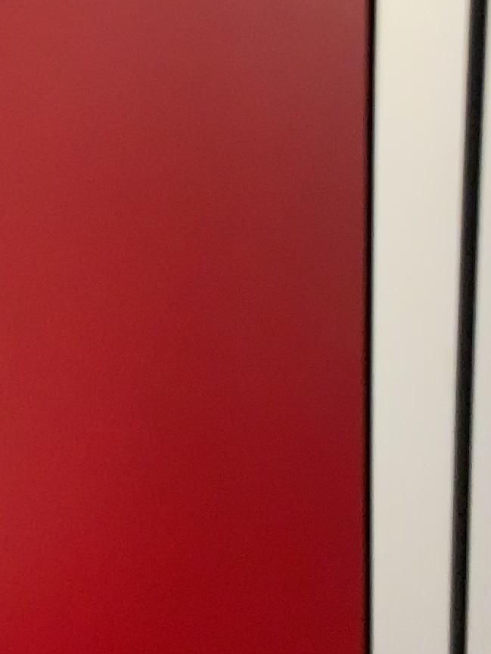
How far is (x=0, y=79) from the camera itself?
2.49 ft

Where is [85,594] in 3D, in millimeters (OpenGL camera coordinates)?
(-112, -188, -851)

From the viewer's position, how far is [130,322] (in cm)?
76

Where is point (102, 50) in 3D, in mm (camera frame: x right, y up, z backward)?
(-85, 165, -713)

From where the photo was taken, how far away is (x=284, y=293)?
702mm

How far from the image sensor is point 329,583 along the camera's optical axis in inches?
29.4

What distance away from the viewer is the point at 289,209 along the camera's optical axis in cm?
68

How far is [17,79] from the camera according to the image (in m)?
0.75

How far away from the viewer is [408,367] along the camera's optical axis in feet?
2.20

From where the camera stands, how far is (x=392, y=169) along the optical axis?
0.64 m

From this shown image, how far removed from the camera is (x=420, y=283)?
655 millimetres
